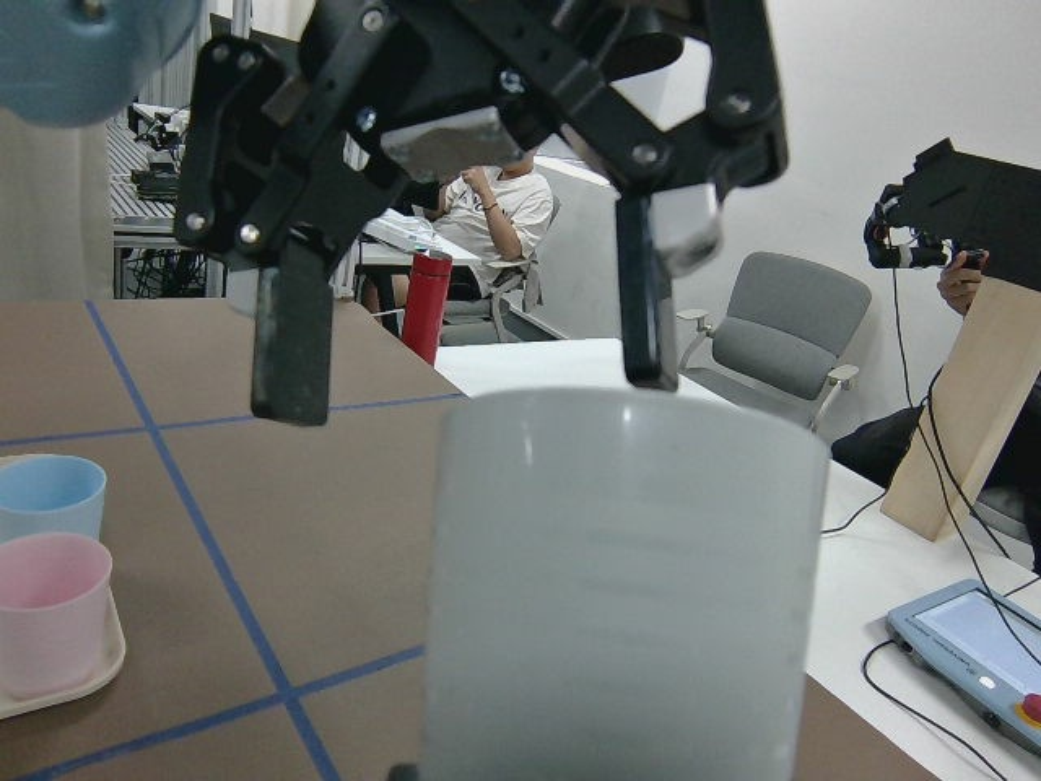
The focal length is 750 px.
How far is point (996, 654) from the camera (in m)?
0.858
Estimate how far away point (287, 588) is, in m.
0.620
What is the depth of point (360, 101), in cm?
18.2
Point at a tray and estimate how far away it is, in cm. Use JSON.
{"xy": [109, 666], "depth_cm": 50.5}
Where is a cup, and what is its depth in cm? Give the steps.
Location: (56, 573)
Edges: (56, 532), (56, 692)
Size in pixels = 692 - 532 = 160 px
Actual size: about 10.0 cm
Distance from the camera = focal length * actual size / size in pixels = 750 * 10.0 / 160 = 46.9 cm
